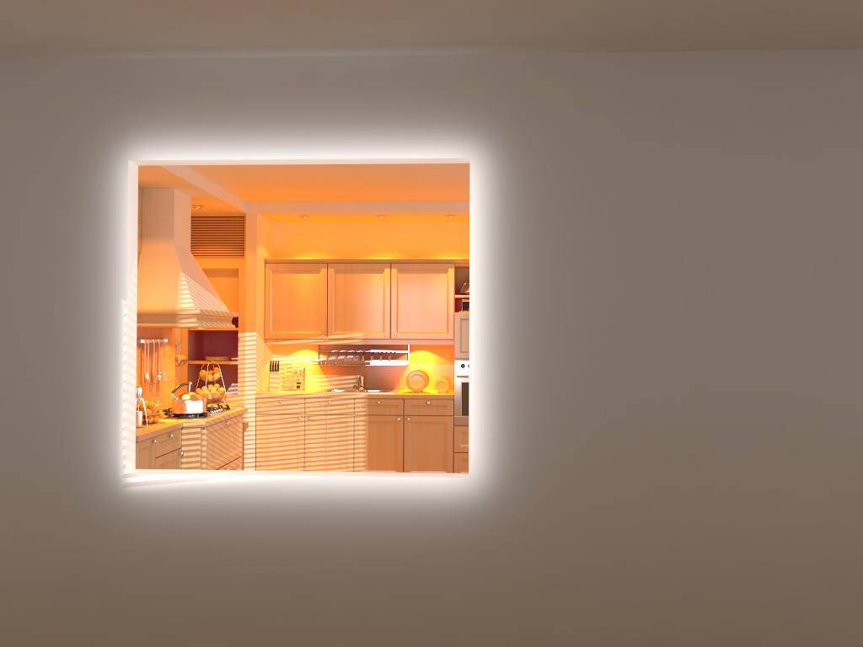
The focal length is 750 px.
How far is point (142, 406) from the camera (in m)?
4.896
